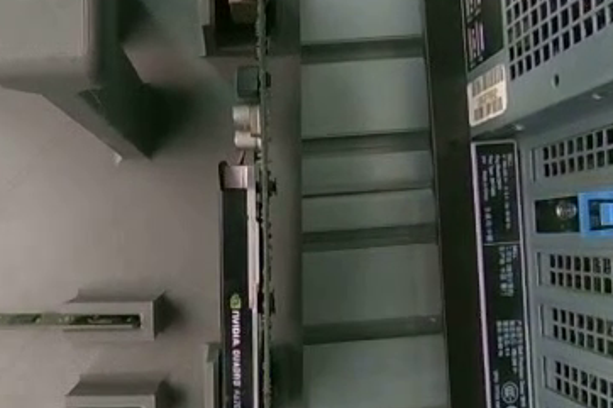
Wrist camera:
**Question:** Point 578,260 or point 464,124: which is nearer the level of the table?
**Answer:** point 464,124

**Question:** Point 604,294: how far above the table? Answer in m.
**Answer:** 0.074

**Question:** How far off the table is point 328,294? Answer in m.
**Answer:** 0.000

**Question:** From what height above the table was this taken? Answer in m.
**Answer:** 0.282

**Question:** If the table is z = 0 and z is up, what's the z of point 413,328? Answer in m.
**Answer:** 0.000

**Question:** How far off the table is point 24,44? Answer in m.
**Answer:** 0.141

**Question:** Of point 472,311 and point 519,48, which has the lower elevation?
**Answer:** point 472,311

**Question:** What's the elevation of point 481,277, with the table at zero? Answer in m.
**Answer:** 0.018

